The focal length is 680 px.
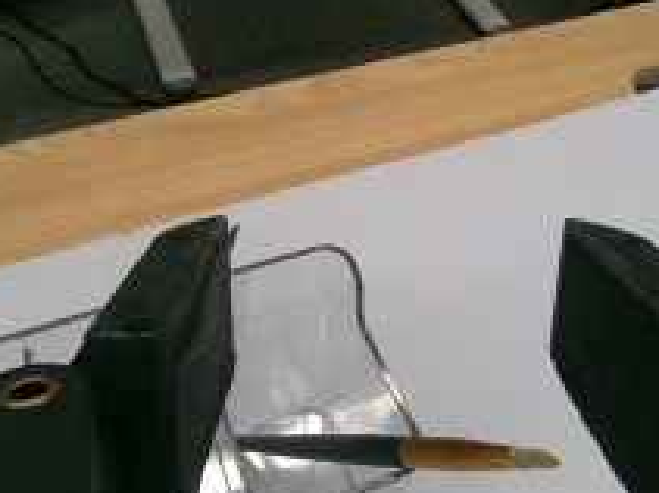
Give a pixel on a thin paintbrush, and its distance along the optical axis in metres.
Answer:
(401, 453), 0.160 metres

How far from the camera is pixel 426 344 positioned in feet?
0.94

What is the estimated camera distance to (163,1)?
1486 millimetres

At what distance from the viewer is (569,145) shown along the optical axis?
14.42 inches

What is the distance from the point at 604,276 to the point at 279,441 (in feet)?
0.48

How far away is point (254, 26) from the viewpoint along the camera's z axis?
1.54 metres

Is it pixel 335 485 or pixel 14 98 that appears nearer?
pixel 335 485

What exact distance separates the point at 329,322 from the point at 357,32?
1.44 metres

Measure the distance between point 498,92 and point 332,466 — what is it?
26.8cm

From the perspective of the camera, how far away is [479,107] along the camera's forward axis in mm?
411

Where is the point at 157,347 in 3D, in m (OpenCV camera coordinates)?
(-0.018, 0.011, 0.071)

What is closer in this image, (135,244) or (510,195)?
(135,244)

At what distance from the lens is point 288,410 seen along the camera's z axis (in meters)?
0.25

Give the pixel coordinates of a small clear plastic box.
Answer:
(298, 382)

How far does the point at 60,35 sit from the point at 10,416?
162.1 centimetres

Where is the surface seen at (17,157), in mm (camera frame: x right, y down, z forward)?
(-169, -48, 366)

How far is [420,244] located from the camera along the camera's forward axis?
31.9 centimetres

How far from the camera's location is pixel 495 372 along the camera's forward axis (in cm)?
28.1
